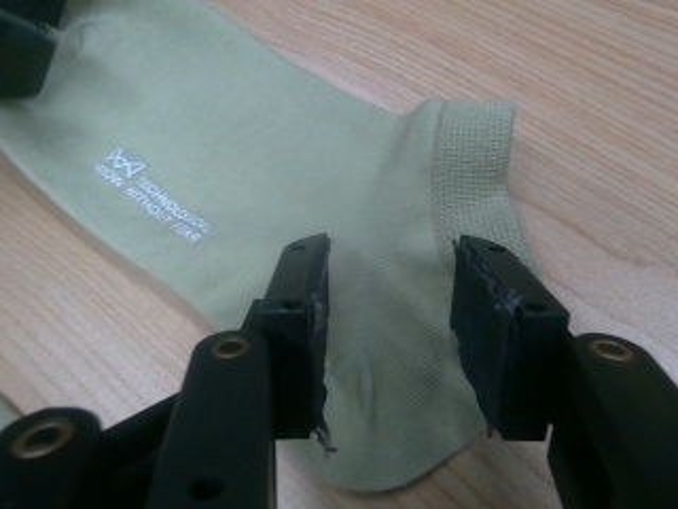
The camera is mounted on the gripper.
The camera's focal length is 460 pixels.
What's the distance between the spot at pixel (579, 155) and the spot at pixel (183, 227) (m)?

~0.113 metres.

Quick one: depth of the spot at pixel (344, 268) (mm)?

~108 millimetres.

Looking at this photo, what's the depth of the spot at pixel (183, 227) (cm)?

~13.0 centimetres.

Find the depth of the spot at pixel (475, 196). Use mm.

~100 millimetres.

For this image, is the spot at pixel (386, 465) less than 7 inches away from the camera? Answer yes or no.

Yes.

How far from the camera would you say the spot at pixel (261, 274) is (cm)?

~12.3 centimetres.

